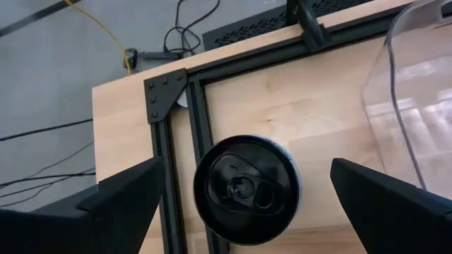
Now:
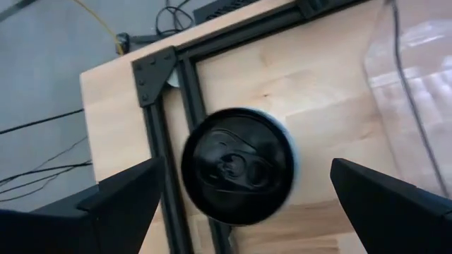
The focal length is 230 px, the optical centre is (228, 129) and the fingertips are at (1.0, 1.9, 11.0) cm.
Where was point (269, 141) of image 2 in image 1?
[275, 166]
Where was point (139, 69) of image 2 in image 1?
[151, 88]
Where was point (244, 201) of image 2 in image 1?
[250, 221]
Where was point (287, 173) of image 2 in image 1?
[292, 197]
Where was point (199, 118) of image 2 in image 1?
[205, 138]
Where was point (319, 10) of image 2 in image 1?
[323, 45]
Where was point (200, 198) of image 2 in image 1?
[210, 217]
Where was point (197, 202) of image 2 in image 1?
[206, 221]
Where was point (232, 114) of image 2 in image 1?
[242, 141]
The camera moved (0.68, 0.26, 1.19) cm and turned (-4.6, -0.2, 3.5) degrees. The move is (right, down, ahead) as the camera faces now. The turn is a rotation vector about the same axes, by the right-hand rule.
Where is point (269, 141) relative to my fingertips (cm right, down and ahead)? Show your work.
Same point in image 1: (275, 166)
Lens distortion: small
With the camera's turn undone = (275, 166) rotated by (4.6, 0.2, -3.5) degrees = (277, 144)
Shift in x = 277 − 269 = 8 px, too small to triangulate
Depth ≈ 10.7 cm
Right of the camera = (x − centre x) × depth ÷ focal length = (269 − 228) × 10.7 ÷ 230 = 1.9 cm
Down from the camera = (y − centre y) × depth ÷ focal length = (141 − 129) × 10.7 ÷ 230 = 0.6 cm
From the fingertips = (right, down, depth) − fingertips = (1.9, 0.6, 10.7) − (1.0, 1.9, 11.0) = (0.9, -1.3, -0.3) cm
Between the fingers? maybe
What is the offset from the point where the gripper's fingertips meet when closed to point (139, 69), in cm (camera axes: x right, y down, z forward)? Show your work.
Same point in image 1: (151, 88)
Lens distortion: small
With the camera's turn undone = (151, 88) rotated by (4.6, 0.2, -3.5) degrees = (148, 74)
Shift in x = 148 − 139 = 9 px, too small to triangulate
Depth ≈ 28.3 cm
Right of the camera = (x − centre x) × depth ÷ focal length = (139 − 228) × 28.3 ÷ 230 = -11.0 cm
Down from the camera = (y − centre y) × depth ÷ focal length = (69 − 129) × 28.3 ÷ 230 = -7.4 cm
From the fingertips = (right, down, depth) − fingertips = (-11.0, -7.4, 28.3) − (1.0, 1.9, 11.0) = (-12.0, -9.3, 17.3) cm
Between the fingers? no
